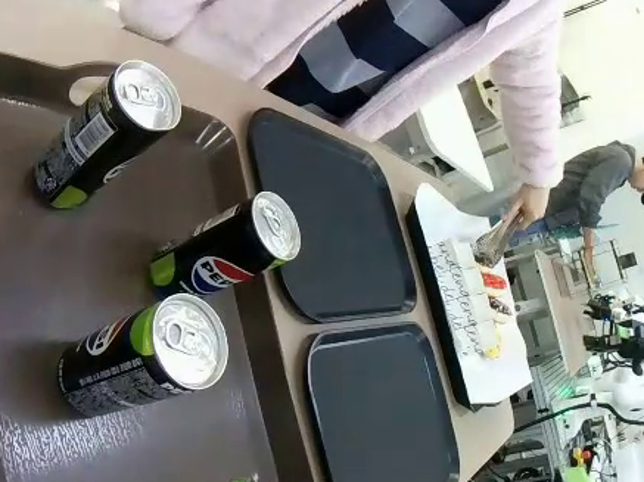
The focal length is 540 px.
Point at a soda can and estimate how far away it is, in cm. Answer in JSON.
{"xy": [252, 238], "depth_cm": 34.3}
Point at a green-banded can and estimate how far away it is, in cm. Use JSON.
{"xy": [134, 108], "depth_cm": 27.0}
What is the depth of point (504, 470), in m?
3.068
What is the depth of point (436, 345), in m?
0.878
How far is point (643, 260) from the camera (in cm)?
419.5
